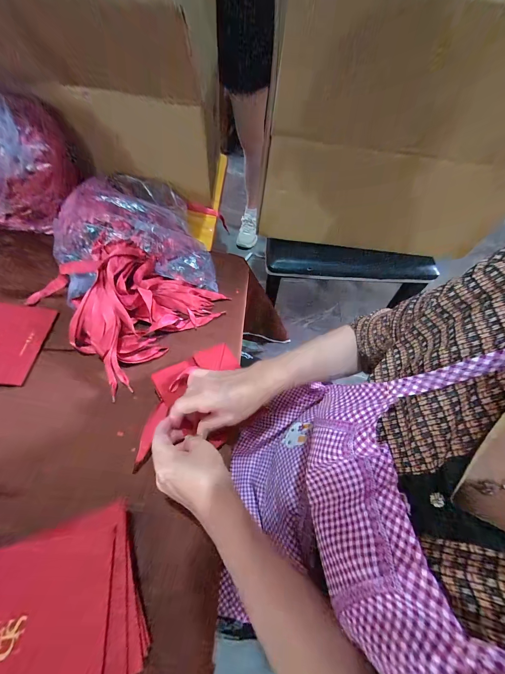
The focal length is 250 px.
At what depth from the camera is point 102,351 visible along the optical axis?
15.93 inches

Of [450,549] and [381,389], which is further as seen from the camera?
[381,389]

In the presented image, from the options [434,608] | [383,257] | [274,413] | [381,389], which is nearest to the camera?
[434,608]

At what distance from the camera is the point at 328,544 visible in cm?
22.5

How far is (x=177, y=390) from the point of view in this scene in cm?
36.0

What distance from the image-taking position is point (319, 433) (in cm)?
27.3

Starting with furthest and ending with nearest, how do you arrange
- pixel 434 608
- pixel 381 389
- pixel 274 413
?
pixel 274 413 → pixel 381 389 → pixel 434 608

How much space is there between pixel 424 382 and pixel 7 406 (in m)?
0.55

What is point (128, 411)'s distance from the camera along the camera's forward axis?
0.38m

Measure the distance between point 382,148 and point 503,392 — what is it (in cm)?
51.7

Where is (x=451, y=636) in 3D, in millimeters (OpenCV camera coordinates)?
(111, 168, 138)

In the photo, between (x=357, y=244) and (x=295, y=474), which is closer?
(x=295, y=474)

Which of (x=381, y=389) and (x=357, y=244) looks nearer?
(x=381, y=389)

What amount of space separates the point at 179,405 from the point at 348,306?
36.62 inches

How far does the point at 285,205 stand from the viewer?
66.4 cm

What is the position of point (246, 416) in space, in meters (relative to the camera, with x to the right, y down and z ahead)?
(-0.008, 0.105, 0.326)

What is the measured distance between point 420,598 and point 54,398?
48.0 centimetres

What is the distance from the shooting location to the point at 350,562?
200mm

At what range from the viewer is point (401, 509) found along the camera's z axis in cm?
18.8

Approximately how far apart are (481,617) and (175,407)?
0.948 feet

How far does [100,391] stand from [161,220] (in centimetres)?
39.3

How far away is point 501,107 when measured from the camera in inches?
16.59

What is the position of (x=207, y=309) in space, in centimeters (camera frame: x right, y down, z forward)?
(-8.8, -5.3, 47.7)
